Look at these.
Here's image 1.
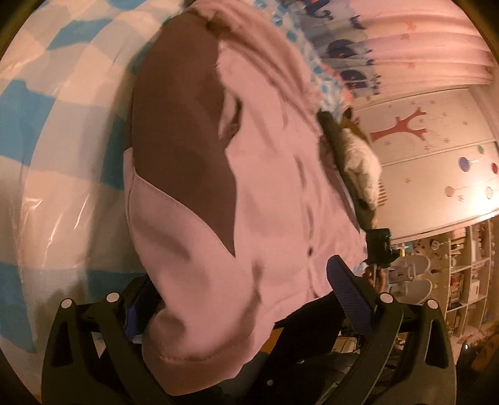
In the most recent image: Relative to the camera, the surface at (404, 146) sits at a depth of 1206 mm.
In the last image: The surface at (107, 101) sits 115 mm from the camera.
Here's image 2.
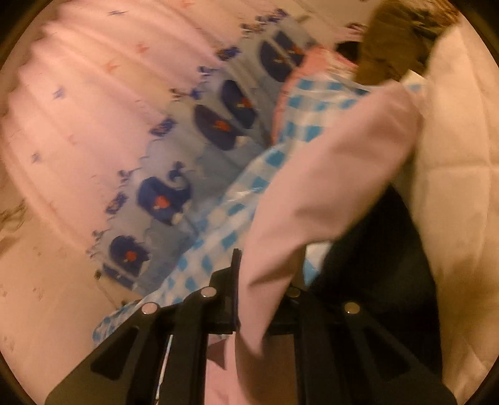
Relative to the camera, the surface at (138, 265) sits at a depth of 839 mm.
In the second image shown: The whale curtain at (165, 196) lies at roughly 732 mm from the camera.
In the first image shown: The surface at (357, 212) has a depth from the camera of 703 mm.
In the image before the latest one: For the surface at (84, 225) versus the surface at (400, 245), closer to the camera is the surface at (84, 225).
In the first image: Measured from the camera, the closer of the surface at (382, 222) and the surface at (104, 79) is the surface at (104, 79).
